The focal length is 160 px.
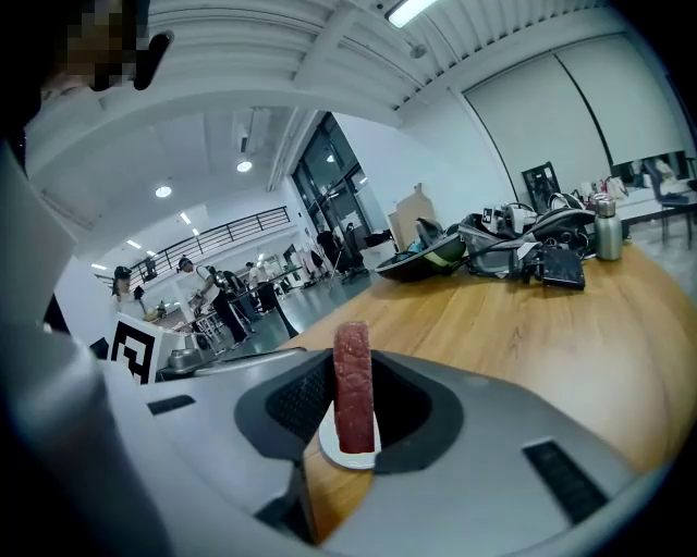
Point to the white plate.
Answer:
(345,457)

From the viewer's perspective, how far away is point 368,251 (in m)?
3.558

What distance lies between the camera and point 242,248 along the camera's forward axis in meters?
5.384

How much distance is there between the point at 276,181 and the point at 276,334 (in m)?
5.933

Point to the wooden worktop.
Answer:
(522, 327)

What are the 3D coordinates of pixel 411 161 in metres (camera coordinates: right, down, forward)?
(1.061, -2.032, 2.567)

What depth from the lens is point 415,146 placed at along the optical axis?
2.363 metres

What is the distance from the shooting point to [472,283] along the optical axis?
0.420 m

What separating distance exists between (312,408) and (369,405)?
0.030m

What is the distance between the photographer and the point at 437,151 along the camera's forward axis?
2177 millimetres

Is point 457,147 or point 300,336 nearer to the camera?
point 300,336

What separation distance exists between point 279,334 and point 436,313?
2474 millimetres

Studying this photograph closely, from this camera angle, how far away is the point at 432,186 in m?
2.529

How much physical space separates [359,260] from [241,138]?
15.237ft

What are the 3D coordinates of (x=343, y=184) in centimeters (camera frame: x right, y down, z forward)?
(-24.4, -250.7, 430.4)

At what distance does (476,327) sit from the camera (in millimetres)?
267

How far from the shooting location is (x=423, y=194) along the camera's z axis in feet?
8.696

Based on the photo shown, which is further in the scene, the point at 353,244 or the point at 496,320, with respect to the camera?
the point at 353,244

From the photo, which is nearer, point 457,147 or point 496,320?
point 496,320
